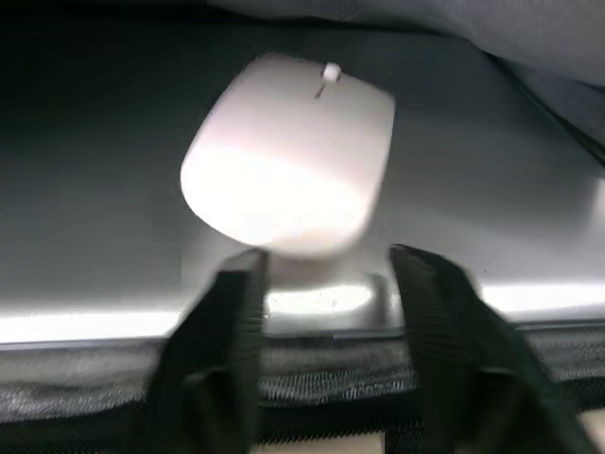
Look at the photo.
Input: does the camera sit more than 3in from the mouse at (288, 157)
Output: Yes.
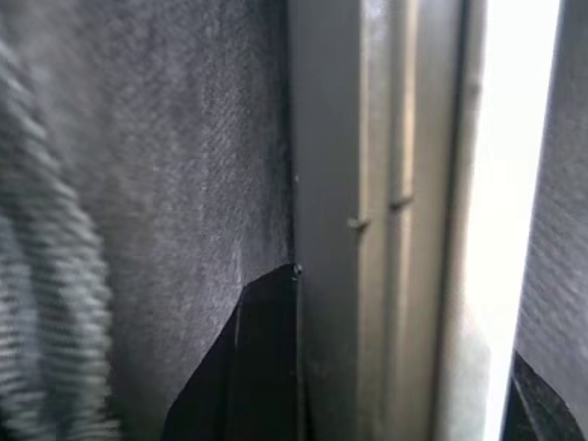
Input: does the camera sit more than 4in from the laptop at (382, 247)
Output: No.
